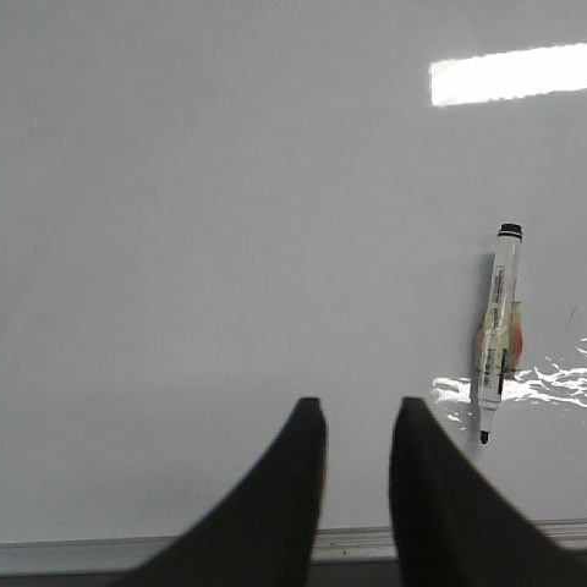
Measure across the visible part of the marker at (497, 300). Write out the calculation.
Actual span ≈ 13.6 cm
Opposite edges: (483, 443), (506, 224)
Span in the image = √((506 − 483)² + (443 − 224)²) = 220 px
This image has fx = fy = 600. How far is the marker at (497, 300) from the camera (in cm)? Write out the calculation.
Depth = focal length × actual span / span in the image = 600 × 13.6 / 220 = 37.1 cm
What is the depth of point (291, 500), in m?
0.078
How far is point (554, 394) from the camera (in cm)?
38.6
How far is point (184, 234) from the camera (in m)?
0.418
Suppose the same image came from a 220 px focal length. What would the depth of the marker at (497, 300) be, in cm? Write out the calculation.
Depth = focal length × actual span / span in the image = 220 × 13.6 / 220 = 13.6 cm
